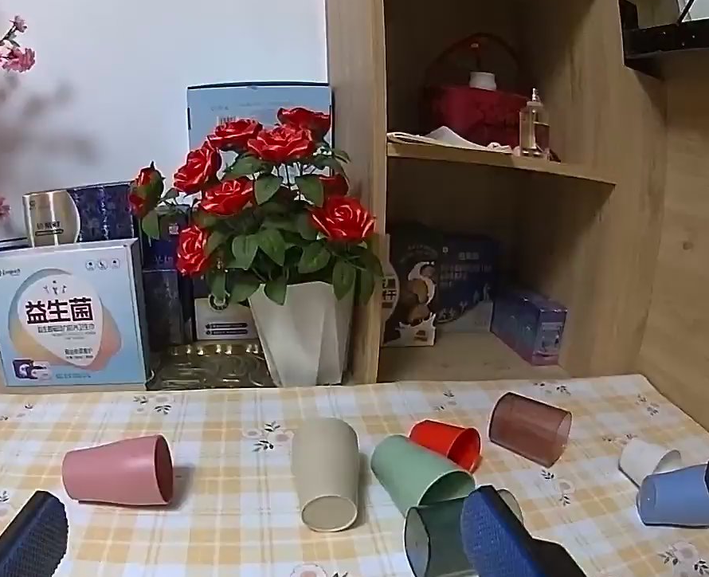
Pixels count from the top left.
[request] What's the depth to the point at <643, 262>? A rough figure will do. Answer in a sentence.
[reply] The depth of the point at <643, 262> is 0.78 m.
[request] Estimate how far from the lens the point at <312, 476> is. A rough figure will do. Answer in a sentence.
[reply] As far as I can tell, the point at <312, 476> is 0.43 m from the camera.
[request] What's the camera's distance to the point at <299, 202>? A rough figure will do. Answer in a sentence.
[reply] As far as I can tell, the point at <299, 202> is 0.65 m from the camera.
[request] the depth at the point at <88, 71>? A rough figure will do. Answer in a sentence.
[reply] The distance between the camera and the point at <88, 71> comes out to 0.85 m.
